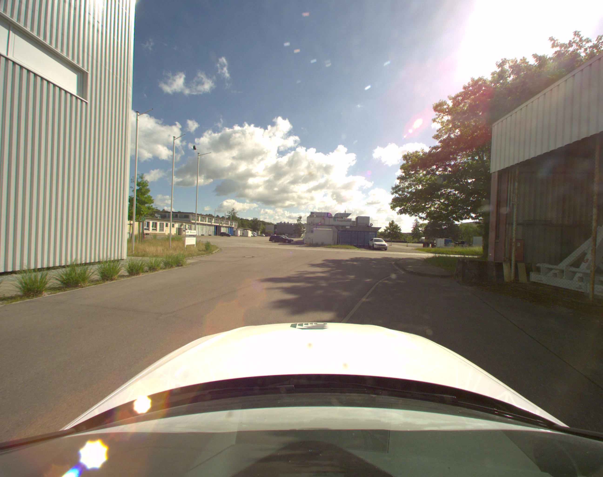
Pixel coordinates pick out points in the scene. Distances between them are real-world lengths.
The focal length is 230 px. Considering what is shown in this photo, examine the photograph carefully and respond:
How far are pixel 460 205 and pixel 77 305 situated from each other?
21.3m

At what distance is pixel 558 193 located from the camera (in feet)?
26.3

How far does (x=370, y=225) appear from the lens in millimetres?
41254

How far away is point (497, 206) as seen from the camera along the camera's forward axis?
809 cm

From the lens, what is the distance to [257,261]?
11855mm

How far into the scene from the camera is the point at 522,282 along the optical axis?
289 inches

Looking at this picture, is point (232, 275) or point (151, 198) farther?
point (151, 198)

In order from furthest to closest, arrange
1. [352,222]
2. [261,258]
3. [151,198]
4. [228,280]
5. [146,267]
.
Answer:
[352,222]
[151,198]
[261,258]
[146,267]
[228,280]

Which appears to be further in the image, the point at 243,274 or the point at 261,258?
the point at 261,258

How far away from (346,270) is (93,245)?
31.8ft

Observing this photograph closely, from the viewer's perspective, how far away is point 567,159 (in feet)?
26.2

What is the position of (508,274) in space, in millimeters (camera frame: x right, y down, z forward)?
(6885, 1248, 7656)

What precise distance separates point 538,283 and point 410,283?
13.6ft

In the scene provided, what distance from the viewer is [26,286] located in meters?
4.58

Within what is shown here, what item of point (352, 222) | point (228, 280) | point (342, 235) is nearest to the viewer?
point (228, 280)

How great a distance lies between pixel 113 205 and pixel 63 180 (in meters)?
1.78

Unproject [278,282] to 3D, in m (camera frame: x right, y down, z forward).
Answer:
(-0.85, 1.40, 6.99)

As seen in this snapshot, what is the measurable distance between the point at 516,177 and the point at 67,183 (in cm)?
1525

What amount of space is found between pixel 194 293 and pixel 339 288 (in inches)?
152

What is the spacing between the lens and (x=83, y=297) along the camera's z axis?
4678 millimetres

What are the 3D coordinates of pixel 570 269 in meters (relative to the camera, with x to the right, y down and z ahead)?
(7.55, 0.91, 6.43)

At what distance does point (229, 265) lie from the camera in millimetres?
9983

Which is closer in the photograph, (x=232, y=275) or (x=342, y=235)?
(x=232, y=275)
